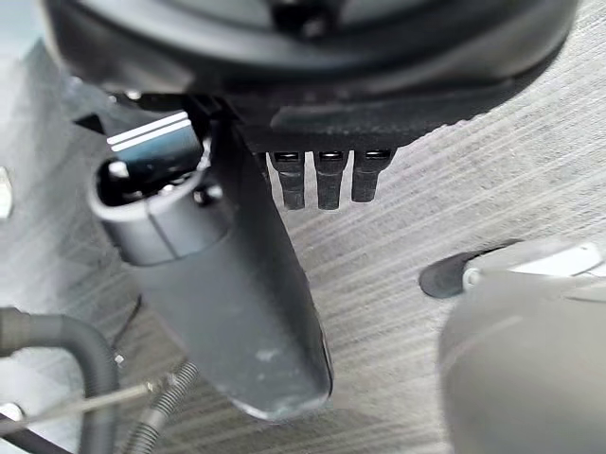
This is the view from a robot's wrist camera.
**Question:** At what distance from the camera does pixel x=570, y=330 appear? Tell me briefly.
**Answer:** 4.7in, roughly.

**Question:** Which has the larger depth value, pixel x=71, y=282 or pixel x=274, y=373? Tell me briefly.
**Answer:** I think pixel x=71, y=282.

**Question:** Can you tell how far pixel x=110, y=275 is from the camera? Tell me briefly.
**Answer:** I'd estimate 36.6in.

